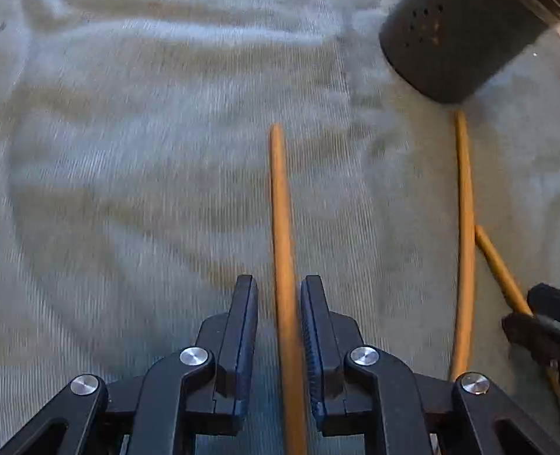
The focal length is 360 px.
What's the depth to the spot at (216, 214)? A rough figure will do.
That's 0.14 meters.
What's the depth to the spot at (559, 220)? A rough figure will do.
That's 0.20 meters.
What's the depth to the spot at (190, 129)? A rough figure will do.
That's 0.14 meters.
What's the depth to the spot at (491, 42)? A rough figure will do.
That's 0.14 meters.
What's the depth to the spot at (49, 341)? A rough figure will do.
That's 0.10 meters.
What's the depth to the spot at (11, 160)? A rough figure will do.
That's 0.12 meters.
